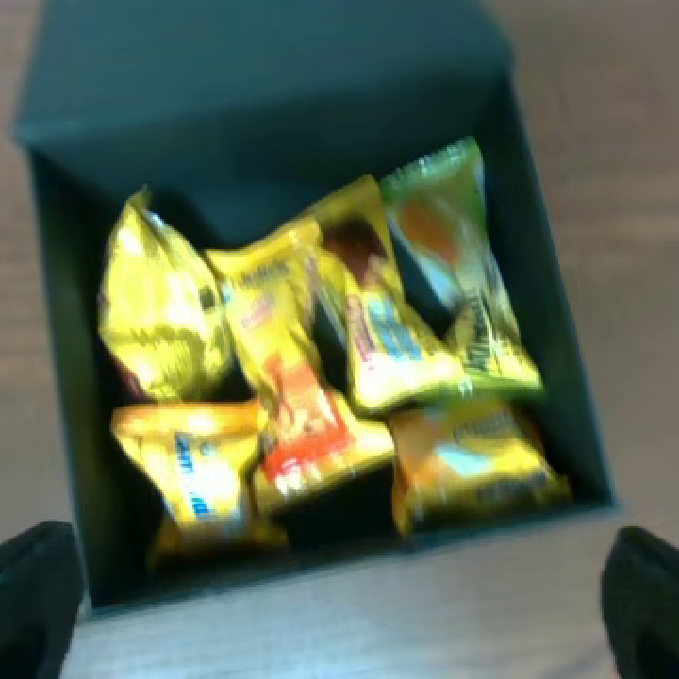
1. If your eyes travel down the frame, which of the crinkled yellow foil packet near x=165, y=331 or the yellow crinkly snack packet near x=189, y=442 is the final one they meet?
the yellow crinkly snack packet
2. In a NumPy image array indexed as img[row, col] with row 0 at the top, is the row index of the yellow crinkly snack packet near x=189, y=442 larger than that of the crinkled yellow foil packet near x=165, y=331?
yes
